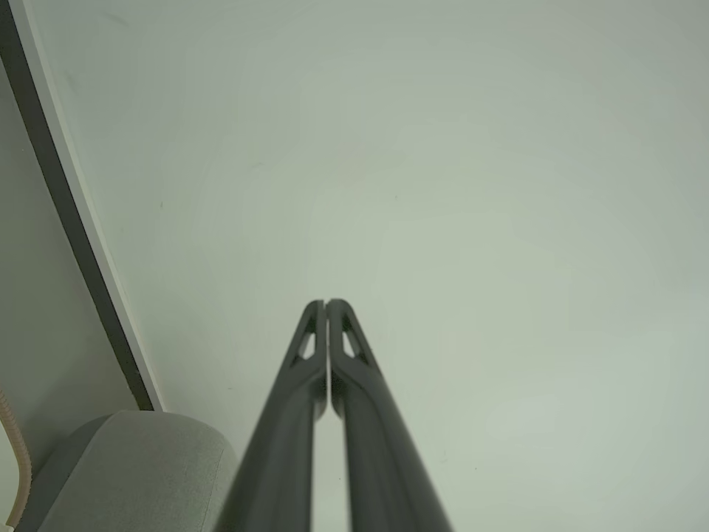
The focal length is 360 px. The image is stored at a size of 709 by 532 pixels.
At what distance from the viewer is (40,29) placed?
1.569ft

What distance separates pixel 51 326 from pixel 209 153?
433mm

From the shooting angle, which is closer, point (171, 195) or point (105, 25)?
point (105, 25)

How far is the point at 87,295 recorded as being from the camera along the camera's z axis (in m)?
0.692

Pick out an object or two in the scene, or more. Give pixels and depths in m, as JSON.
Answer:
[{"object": "seat", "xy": [140, 472], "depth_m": 0.524}]

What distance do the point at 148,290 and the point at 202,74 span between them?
43.6 centimetres

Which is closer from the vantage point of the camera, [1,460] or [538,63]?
[1,460]

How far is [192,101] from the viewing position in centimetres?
54.5

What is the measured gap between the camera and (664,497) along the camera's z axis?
1208mm

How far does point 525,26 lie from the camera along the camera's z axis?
0.533 m

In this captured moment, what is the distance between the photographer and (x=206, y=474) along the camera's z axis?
0.558m

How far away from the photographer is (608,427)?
3.285ft

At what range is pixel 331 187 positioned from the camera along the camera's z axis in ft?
2.066

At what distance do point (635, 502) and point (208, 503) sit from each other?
1.430m

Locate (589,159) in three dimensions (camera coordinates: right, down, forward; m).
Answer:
(0.389, -0.176, 0.636)

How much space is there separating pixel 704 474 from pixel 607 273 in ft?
3.202

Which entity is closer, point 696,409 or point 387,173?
point 387,173

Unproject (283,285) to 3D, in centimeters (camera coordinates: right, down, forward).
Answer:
(-14.5, 3.9, 72.5)
